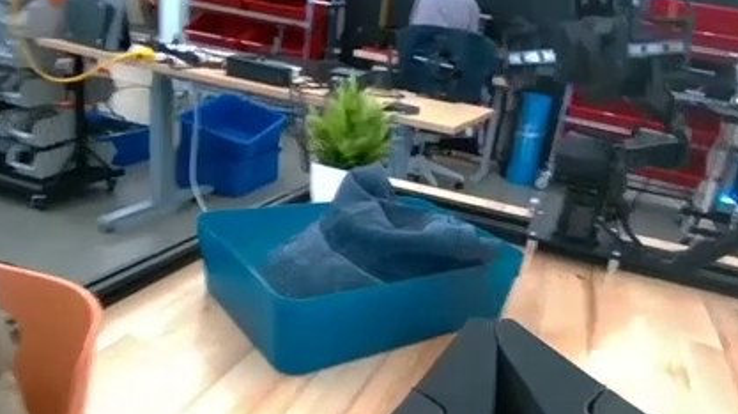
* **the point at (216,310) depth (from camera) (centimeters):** 50.3
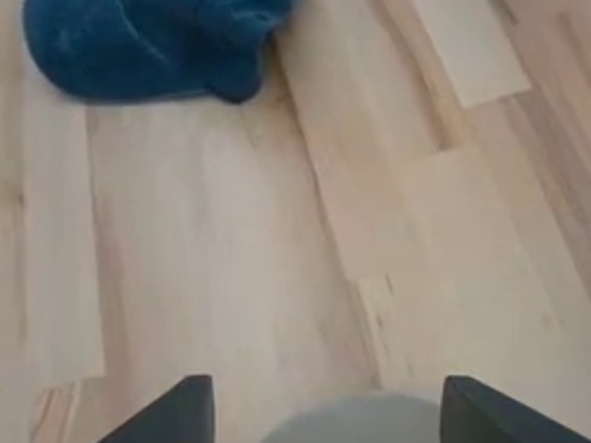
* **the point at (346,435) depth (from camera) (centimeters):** 28.8
